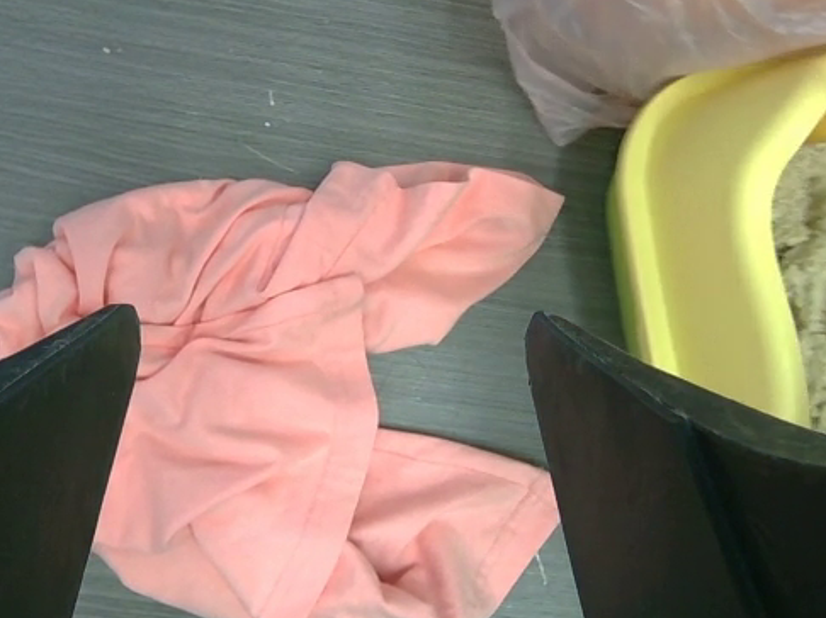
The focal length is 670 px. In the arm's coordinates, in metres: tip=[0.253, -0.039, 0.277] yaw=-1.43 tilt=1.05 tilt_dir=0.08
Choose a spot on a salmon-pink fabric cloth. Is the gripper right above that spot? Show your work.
Salmon-pink fabric cloth: at (262, 506)
Where the gripper would land: (295, 341)
Error right in the picture ~ -0.016 m
Error up in the picture ~ -0.089 m
Picture right, in the arm's axes = (cos(yaw), sin(yaw)) = (cos(-1.43), sin(-1.43)) = (0.140, -0.990)
Picture up, in the arm's axes = (-sin(yaw), cos(yaw)) = (0.990, 0.140)
Move = error right * picture right + error up * picture up = -0.016 * (0.140, -0.990) + (-0.089) * (0.990, 0.140) = (-0.090, 0.003) m
Target = tip + move = (0.253, -0.039) + (-0.090, 0.003) = (0.163, -0.036) m
Distance to move = sqrt((-0.090)**2 + 0.003**2) = 0.090 m
Lined up (within 0.02 m)? 0.090 >= 0.02, so no
